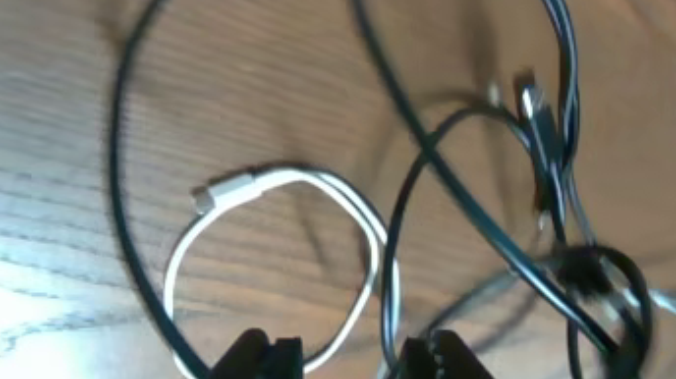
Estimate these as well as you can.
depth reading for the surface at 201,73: 0.224 m
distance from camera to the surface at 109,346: 0.246 m
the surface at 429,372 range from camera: 0.086 m
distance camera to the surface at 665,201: 0.389 m
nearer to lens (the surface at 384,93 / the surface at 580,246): the surface at 384,93
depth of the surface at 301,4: 0.232 m
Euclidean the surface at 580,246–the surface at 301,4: 0.217 m
